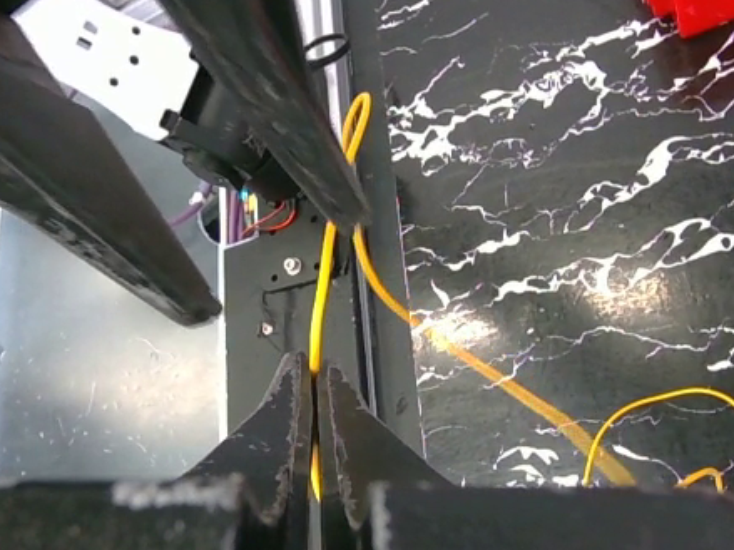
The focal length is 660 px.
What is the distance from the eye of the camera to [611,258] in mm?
415

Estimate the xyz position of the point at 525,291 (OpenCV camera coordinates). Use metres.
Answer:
(0.103, 0.011, 0.434)

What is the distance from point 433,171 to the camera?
19.31 inches

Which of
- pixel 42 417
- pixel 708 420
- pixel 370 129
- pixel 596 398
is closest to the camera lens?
pixel 708 420

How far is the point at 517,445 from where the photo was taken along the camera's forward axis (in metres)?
0.411

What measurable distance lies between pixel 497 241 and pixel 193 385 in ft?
0.907

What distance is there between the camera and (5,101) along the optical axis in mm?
102

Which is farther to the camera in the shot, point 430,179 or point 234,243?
point 234,243

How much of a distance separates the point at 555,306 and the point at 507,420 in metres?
0.078

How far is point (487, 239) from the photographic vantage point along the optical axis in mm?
456

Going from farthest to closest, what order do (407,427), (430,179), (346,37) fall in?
(346,37) > (430,179) > (407,427)

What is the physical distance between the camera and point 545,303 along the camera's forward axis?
426 millimetres

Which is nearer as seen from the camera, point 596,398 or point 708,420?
point 708,420

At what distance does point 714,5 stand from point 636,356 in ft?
0.693

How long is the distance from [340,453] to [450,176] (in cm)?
41.1

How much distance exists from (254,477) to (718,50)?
1.448ft

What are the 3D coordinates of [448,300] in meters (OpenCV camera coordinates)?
(0.056, 0.017, 0.457)

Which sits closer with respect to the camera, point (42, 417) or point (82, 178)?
point (82, 178)

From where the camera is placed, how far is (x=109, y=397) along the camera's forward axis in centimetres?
58.4

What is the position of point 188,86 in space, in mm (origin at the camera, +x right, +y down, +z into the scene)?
(-113, -119, 405)

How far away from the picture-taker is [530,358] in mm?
421

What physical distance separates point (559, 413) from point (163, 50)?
0.329 meters

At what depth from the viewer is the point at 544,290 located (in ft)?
1.406
